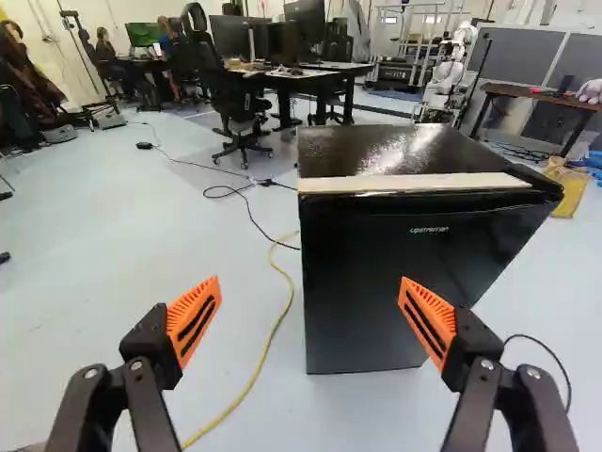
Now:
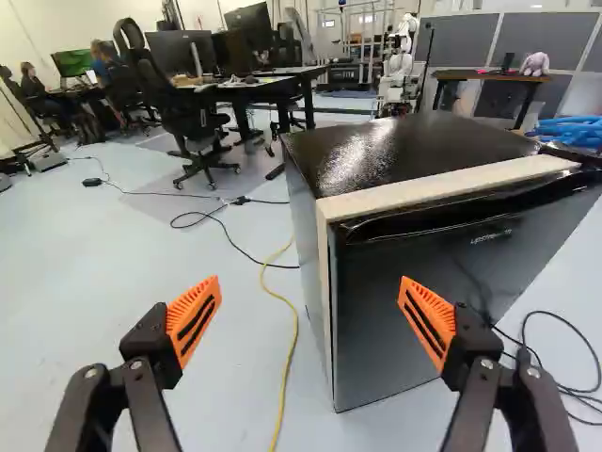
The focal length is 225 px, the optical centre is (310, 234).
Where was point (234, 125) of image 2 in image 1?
[276, 112]
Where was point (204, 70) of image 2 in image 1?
[258, 55]
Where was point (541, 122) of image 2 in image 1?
[590, 153]
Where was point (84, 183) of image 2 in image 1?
[137, 145]
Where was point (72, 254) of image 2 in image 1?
[118, 204]
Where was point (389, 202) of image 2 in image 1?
[353, 188]
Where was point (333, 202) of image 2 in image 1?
[308, 182]
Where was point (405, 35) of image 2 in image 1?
[459, 43]
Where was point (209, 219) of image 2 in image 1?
[236, 195]
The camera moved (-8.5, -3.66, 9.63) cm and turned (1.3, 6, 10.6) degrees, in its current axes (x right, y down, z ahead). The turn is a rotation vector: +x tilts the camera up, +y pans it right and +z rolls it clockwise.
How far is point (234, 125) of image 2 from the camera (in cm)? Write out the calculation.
Same point in image 1: (276, 112)
Lens distortion: small
Corrected for the turn = (276, 112) rotated by (-1.3, -6, -10.6) degrees = (230, 126)
Shift in x = 230 − 234 = -4 px, too small to triangulate
Depth ≈ 366.2 cm
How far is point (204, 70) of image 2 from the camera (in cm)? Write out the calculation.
Same point in image 1: (258, 55)
Lens distortion: small
Corrected for the turn = (258, 55) rotated by (-1.3, -6, -10.6) degrees = (201, 72)
Shift in x = 201 − 204 = -3 px, too small to triangulate
Depth ≈ 211.4 cm
